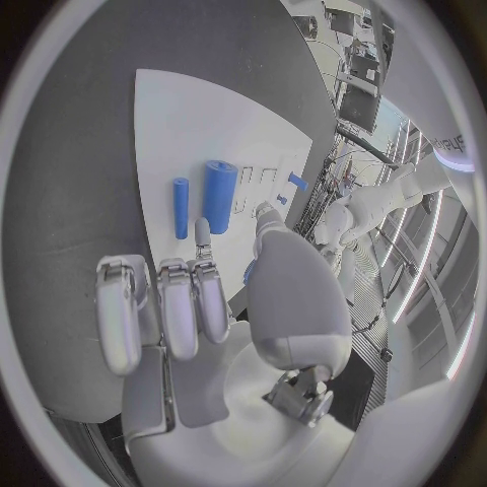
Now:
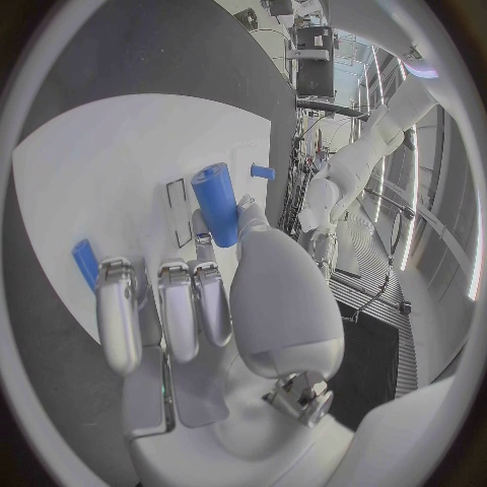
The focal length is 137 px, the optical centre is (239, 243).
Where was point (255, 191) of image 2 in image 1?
[287, 194]
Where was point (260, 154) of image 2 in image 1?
[298, 166]
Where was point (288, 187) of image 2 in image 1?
[310, 200]
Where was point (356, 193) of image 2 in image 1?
[367, 229]
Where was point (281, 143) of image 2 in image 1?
[315, 161]
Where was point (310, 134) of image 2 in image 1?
[342, 160]
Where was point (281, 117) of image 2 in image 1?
[321, 138]
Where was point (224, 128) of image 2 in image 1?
[281, 138]
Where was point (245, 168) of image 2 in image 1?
[285, 173]
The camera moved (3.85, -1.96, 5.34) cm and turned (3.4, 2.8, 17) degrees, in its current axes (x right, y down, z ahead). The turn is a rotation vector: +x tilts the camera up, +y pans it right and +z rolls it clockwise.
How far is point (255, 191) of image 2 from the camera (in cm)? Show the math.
In image 1: (287, 194)
Lens distortion: too large to triangulate
Depth: about 28.3 cm
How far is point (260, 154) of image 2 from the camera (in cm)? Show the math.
In image 1: (298, 166)
Lens distortion: too large to triangulate
Depth: about 26.8 cm
